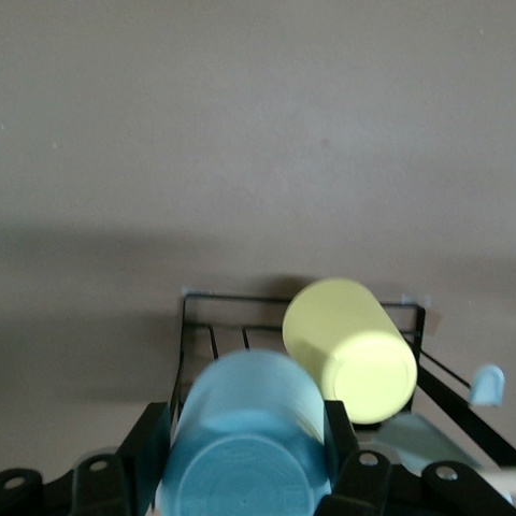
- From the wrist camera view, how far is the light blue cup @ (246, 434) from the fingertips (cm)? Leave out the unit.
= 4.3
